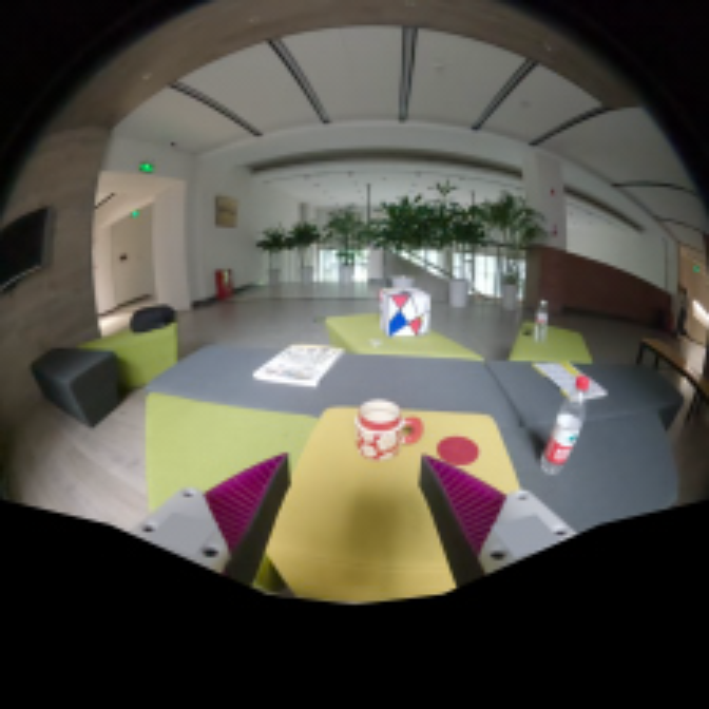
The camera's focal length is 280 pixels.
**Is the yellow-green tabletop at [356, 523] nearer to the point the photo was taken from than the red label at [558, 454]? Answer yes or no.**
yes

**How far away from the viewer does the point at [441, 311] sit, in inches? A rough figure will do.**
around 150 in

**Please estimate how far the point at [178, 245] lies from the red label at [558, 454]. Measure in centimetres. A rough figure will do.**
around 537 cm

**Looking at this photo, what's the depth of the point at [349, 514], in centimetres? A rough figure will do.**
around 39 cm

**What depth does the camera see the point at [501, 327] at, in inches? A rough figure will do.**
around 122 in

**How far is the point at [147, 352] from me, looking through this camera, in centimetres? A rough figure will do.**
around 151 cm

